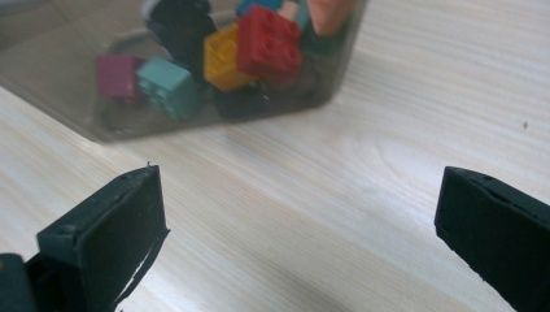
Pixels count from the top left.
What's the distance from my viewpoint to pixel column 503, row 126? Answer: Roughly 18.6 cm
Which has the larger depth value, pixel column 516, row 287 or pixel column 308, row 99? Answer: Pixel column 308, row 99
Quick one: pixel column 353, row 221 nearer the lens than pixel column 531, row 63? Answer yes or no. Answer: Yes
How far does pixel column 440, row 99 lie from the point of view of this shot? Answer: Roughly 20.1 cm
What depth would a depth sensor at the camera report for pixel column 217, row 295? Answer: Roughly 15.2 cm
